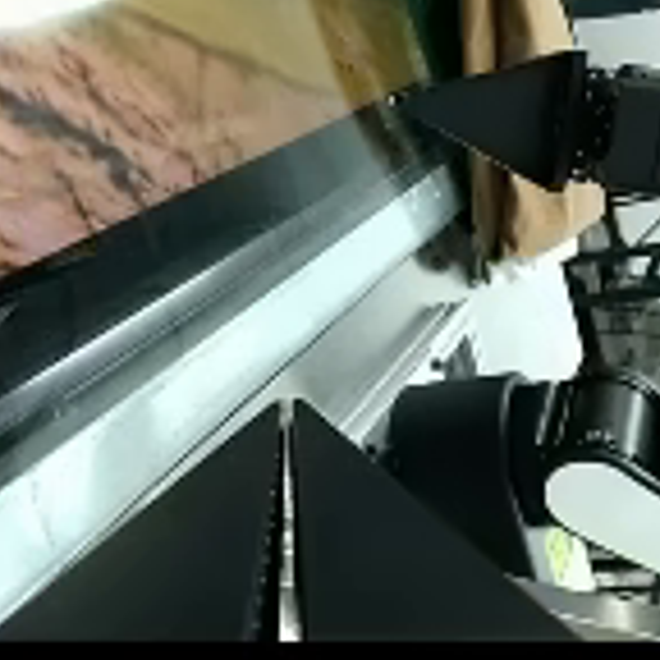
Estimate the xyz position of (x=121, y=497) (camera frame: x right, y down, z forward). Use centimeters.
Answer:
(-8.5, 6.9, 45.1)

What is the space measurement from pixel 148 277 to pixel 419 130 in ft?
1.251

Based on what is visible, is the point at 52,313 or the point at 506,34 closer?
the point at 52,313

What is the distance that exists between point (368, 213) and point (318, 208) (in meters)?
0.070

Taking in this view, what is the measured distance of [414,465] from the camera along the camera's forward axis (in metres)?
0.646

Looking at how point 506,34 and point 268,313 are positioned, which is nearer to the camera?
point 268,313

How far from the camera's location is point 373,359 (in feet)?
2.271

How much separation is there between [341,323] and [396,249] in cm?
11.3

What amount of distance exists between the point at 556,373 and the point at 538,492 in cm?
47.9

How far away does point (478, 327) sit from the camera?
2.884ft

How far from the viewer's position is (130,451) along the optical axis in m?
0.460

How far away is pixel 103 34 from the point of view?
0.488 m

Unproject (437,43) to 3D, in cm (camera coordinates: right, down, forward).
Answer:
(8.4, -22.4, 85.4)

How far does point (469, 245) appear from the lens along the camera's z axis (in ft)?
2.926

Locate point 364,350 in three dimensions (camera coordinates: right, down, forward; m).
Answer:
(0.021, 0.013, 0.683)

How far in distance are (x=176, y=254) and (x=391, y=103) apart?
31.4cm

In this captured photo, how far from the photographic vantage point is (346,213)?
0.695 metres

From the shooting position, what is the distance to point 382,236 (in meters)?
0.735

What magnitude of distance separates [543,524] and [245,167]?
0.850 ft

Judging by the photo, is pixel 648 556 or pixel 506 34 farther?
pixel 506 34

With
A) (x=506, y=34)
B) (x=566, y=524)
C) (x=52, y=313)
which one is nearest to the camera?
(x=52, y=313)

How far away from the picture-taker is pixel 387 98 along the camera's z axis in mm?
779

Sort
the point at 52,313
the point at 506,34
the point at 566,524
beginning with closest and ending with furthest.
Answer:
the point at 52,313 < the point at 566,524 < the point at 506,34
